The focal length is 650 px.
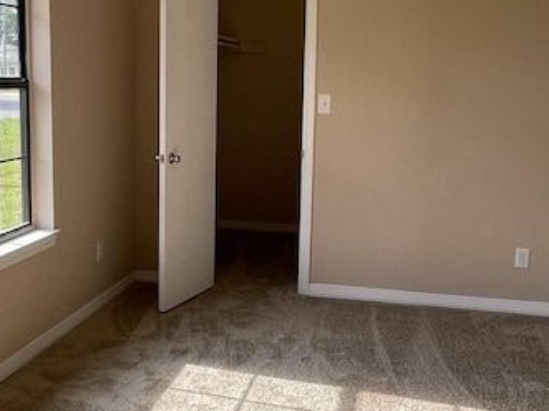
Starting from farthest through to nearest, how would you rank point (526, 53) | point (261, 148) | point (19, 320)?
point (261, 148) > point (526, 53) > point (19, 320)

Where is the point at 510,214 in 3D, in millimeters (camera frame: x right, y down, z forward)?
(1381, 49, 3904)

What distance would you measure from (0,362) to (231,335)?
1.15 meters

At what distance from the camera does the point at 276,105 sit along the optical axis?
5.68 metres

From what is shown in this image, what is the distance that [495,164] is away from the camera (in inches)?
152

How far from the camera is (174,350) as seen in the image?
3.27 metres

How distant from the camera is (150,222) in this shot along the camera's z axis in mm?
4295

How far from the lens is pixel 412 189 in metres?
3.96

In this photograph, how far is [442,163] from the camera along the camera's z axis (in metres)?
3.91

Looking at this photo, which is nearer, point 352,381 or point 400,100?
point 352,381

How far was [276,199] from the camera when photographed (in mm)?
5788

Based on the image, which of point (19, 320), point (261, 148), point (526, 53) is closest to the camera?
point (19, 320)

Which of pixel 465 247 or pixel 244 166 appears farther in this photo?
pixel 244 166

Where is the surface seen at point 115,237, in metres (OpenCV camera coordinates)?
(-0.98, 0.20, 4.01)

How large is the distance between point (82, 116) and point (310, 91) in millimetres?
1370

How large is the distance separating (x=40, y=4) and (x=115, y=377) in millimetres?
1783

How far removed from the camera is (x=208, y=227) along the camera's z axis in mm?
4129

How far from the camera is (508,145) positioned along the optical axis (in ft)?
12.6

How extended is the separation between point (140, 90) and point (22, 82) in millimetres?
1179

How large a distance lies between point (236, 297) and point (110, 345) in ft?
3.22

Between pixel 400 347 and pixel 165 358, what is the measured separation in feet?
3.94

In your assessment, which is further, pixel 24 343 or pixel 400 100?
pixel 400 100

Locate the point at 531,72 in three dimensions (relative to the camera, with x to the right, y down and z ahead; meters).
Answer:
(1.46, -0.76, 3.74)
